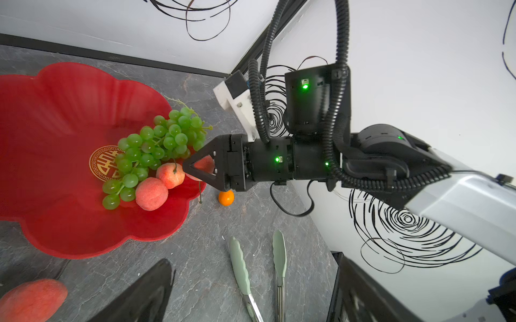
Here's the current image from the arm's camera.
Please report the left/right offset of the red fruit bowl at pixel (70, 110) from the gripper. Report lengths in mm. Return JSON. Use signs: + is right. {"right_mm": -259}
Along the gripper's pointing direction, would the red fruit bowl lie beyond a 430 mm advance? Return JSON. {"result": false}
